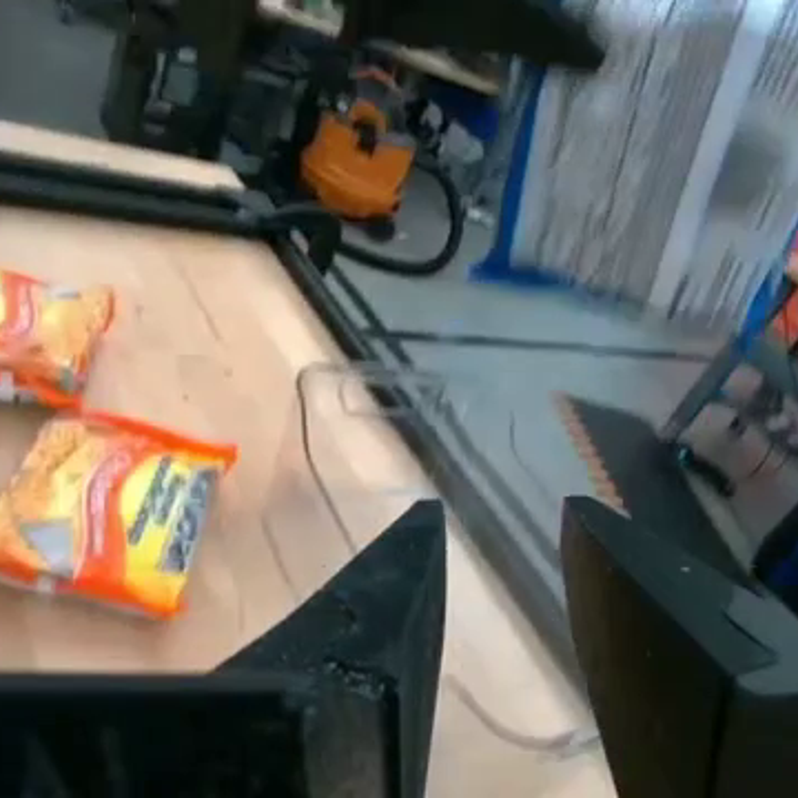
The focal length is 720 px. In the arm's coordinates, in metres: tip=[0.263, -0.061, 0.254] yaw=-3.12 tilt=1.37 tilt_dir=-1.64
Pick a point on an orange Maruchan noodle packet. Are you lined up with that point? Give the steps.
Orange Maruchan noodle packet: at (89, 530)
Spot straight below the gripper: below the picture
Gap right in the picture ≈ -0.101 m
Gap up in the picture ≈ 0.187 m
Picture right, in the arm's axes = (cos(yaw), sin(yaw)) = (cos(-3.12), sin(-3.12)) = (-1.000, -0.022)
Picture up, in the arm's axes = (-sin(yaw), cos(yaw)) = (0.022, -1.000)
Move = gap right * picture right + gap up * picture up = -0.101 * (-1.000, -0.022) + 0.187 * (0.022, -1.000) = (0.105, -0.185) m
New position = tip + move = (0.263, -0.061) + (0.105, -0.185) = (0.368, -0.246) m
Length of the move = sqrt(0.105^2 + (-0.185)^2) = 0.213 m
Lined up (within 0.02 m)? 0.213 >= 0.02, so no
